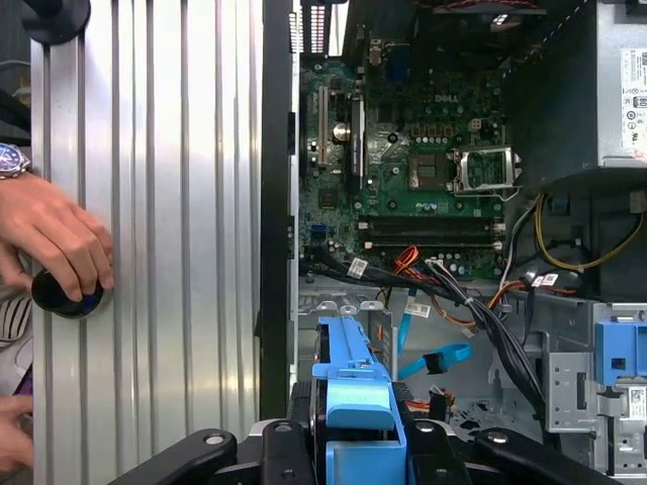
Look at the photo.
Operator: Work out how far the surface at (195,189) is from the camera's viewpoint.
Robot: 46.0 cm
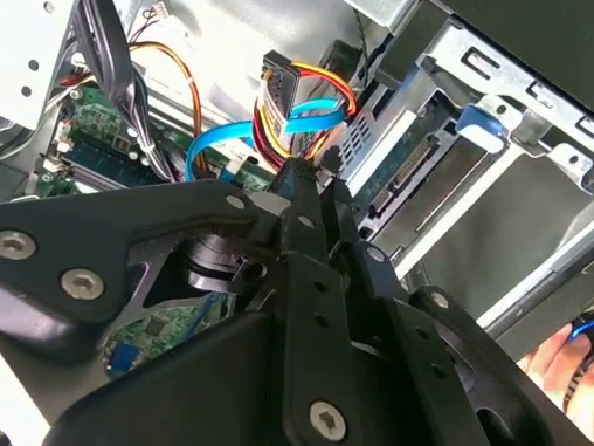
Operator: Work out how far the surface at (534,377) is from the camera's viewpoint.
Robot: 41.5 cm
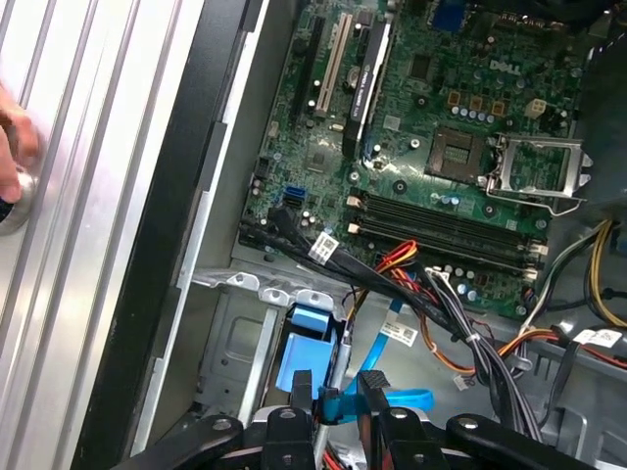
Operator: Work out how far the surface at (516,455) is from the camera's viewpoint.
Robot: 9.5 cm
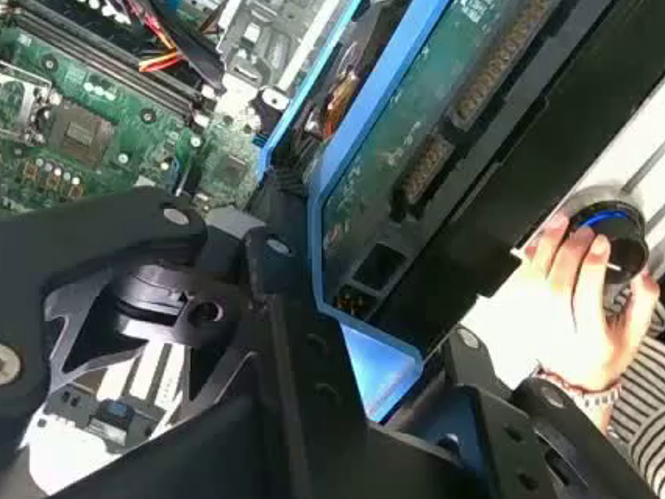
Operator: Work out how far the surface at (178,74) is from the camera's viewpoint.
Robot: 41.0 cm
